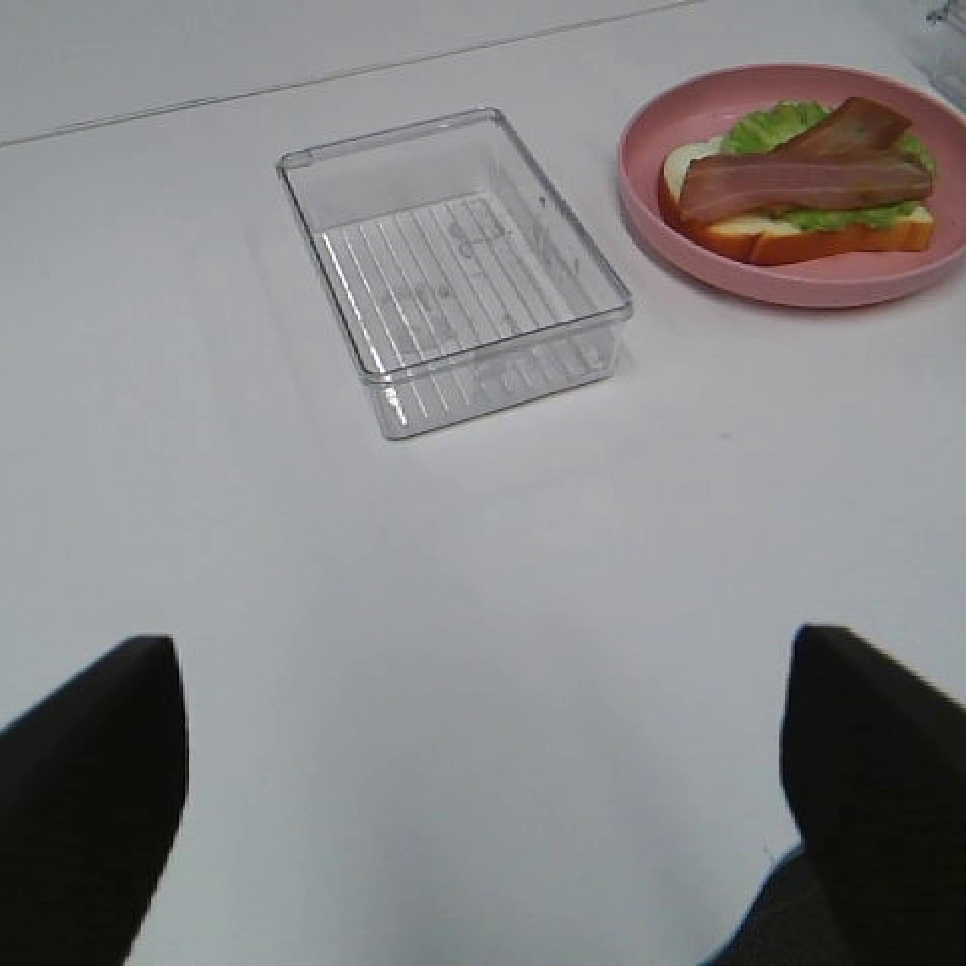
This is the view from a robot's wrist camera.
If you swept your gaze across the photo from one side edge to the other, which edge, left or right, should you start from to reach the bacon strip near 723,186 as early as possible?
Right.

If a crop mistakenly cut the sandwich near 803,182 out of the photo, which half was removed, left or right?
Right.

